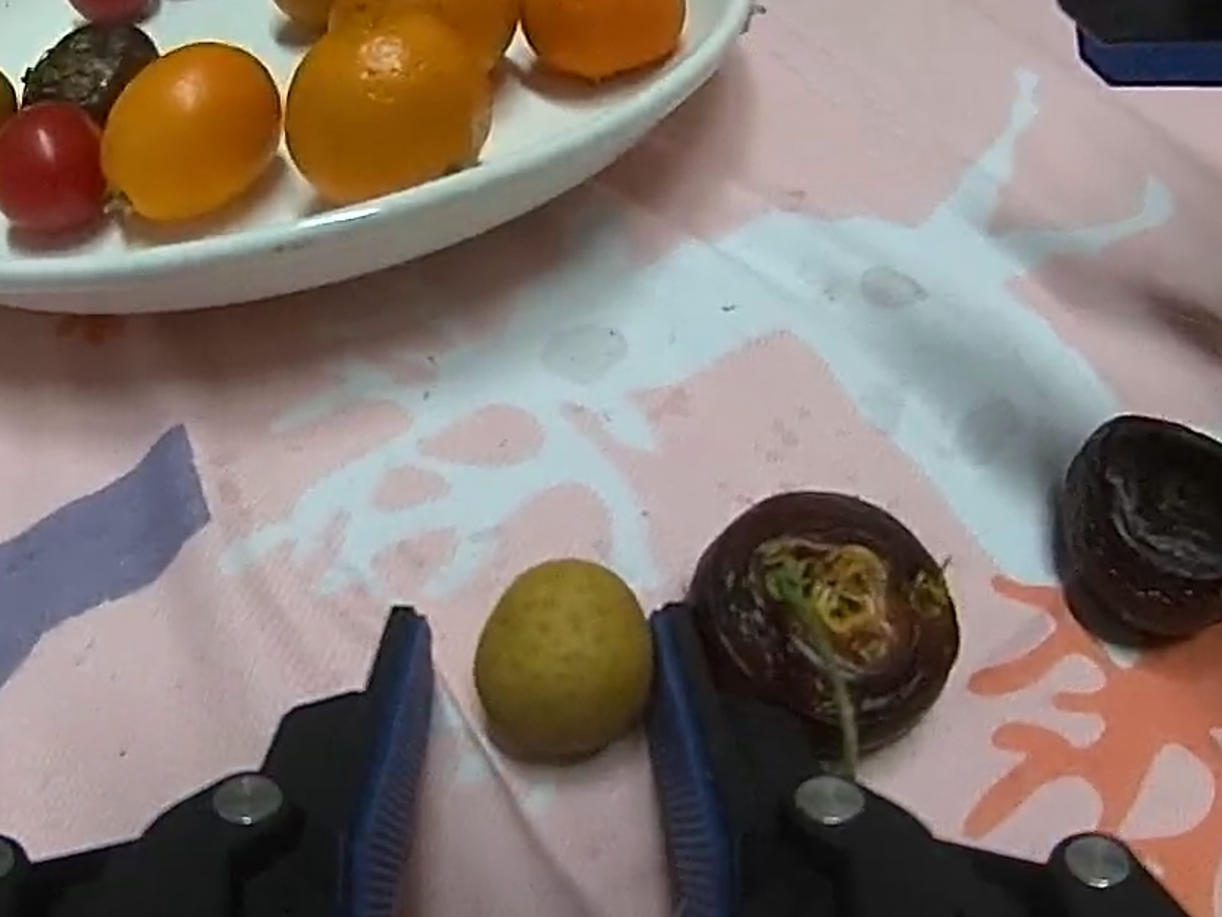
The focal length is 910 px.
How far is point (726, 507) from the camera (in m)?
0.14
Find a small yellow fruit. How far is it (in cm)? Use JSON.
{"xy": [561, 651], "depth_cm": 10.9}
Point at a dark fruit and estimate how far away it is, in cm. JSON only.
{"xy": [1165, 525], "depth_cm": 11.5}
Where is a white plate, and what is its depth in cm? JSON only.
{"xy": [284, 240], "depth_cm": 13.4}
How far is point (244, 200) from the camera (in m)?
0.18
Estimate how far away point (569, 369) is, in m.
0.17
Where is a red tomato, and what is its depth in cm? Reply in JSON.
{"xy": [47, 181], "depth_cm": 16.6}
